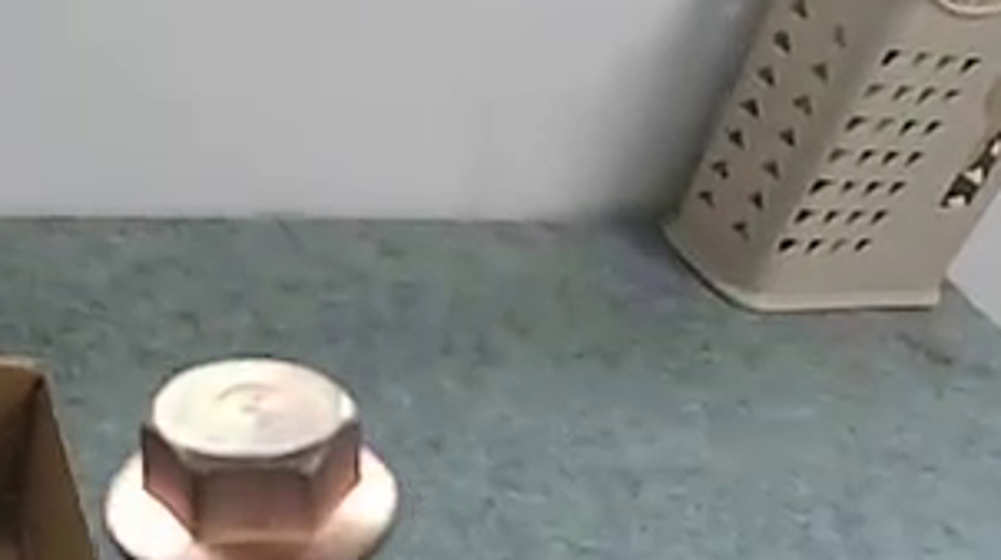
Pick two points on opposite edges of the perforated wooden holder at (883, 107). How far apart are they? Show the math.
Real span ≈ 15.0 cm
Edge pixels: (803, 306), (942, 2)
Span in pixels = √((942 - 803)² + (306 - 2)²) = 334 px
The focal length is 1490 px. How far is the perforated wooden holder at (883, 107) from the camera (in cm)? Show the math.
Distance = focal length · real span / span in pixels = 1490 · 15.0 / 334 = 66.9 cm
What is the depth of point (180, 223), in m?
0.597
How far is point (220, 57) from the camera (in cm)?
56.1
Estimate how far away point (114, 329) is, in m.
0.526
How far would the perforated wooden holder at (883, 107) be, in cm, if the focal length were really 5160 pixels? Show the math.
Distance = focal length · real span / span in pixels = 5160 · 15.0 / 334 = 231.7 cm
